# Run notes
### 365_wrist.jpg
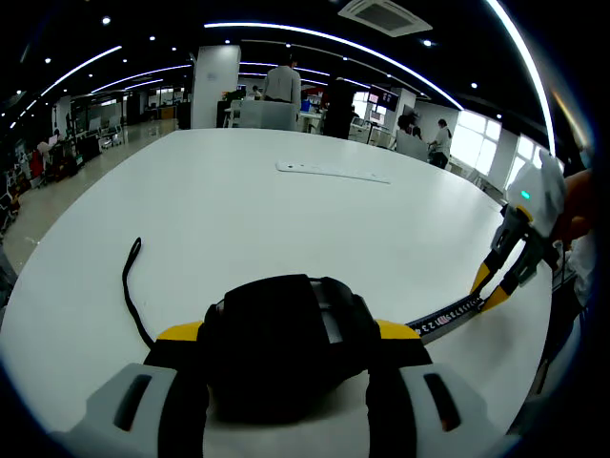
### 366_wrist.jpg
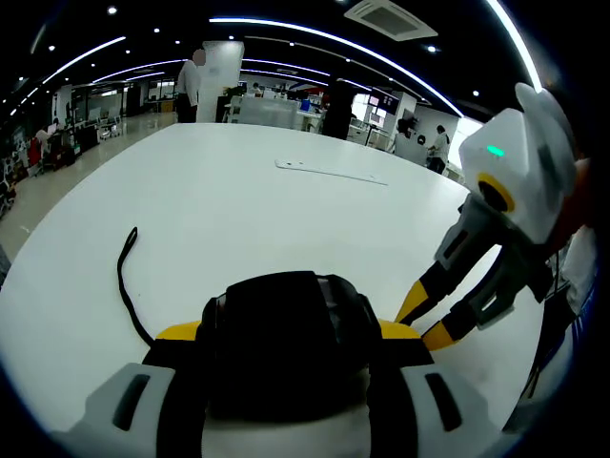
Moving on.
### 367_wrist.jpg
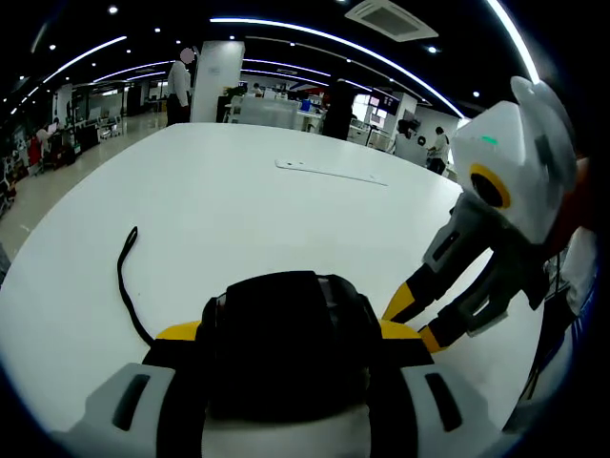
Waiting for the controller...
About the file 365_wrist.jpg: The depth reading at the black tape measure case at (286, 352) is 2.3 in.
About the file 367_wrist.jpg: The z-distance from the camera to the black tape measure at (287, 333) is 2.6 in.
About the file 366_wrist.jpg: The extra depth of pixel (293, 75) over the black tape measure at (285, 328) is 193.7 in.
